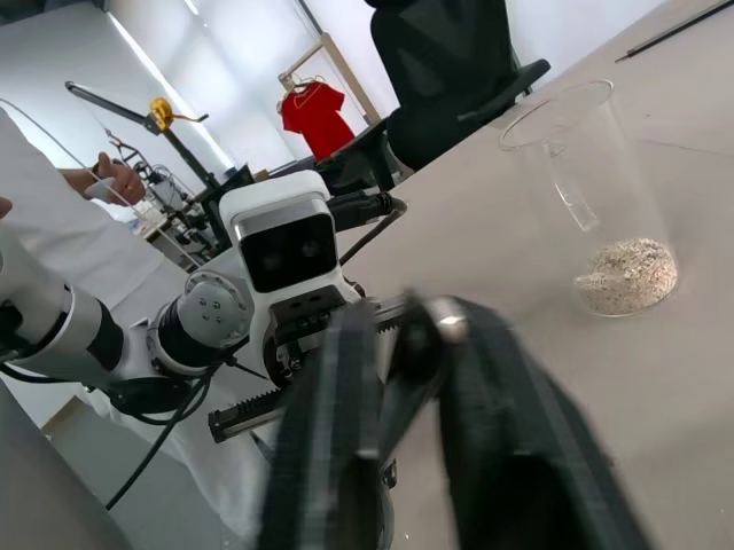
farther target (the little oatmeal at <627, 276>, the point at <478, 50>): the point at <478, 50>
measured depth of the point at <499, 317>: 8.1 cm
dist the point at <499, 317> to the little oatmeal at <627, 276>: 21.3 cm
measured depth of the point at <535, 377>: 6.7 cm
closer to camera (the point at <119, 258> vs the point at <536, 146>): the point at <536, 146>
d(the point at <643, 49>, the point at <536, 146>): 48.1 cm
